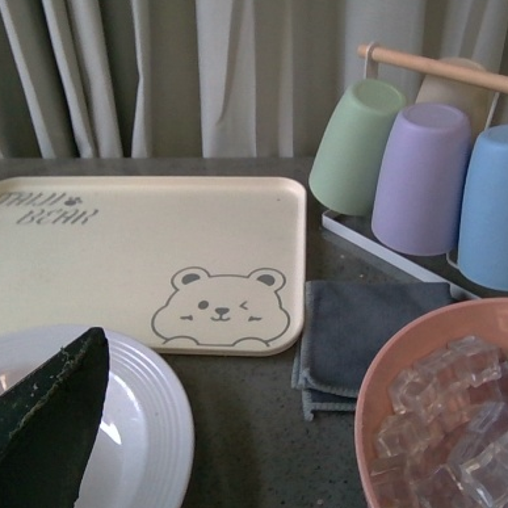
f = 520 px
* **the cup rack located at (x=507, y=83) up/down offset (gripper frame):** 3.9 cm down
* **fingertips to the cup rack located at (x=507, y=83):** 38.9 cm
